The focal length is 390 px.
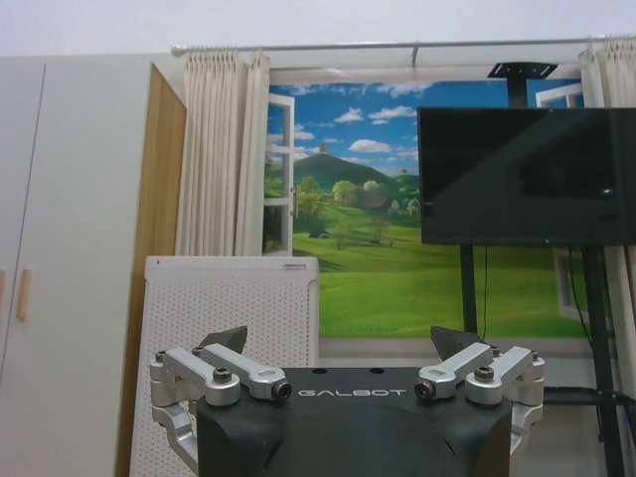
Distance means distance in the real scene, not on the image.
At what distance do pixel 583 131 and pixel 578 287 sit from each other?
0.659 metres

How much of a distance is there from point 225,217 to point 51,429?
3.047ft

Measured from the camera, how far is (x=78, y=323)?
1.261 m

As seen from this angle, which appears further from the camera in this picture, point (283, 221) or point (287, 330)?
point (283, 221)

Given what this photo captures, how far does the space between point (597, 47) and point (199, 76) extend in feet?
6.004

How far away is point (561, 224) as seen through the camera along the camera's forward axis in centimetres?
149.6

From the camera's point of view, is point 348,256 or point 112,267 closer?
point 112,267

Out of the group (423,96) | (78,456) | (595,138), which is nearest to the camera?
(78,456)

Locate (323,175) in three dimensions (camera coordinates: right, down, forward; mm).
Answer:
(25, -326, 1827)

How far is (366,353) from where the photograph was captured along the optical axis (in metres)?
1.691

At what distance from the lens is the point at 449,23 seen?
1932 mm

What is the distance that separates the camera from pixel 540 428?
1.611 meters

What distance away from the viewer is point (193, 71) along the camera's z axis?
1797mm

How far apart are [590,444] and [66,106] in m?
2.407

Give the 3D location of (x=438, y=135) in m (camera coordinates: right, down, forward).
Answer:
(0.475, -0.433, 1.538)

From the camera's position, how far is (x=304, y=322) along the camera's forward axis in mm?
1211

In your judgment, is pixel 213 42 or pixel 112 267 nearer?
pixel 112 267

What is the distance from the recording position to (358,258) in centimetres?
175.8

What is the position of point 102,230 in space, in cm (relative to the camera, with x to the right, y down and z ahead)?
(-71.9, -5.2, 130.6)

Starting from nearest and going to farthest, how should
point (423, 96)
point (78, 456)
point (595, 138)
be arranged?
point (78, 456), point (595, 138), point (423, 96)

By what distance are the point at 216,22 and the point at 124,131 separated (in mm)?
1009

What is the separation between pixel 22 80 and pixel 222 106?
724 mm

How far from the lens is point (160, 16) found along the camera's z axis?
2039mm
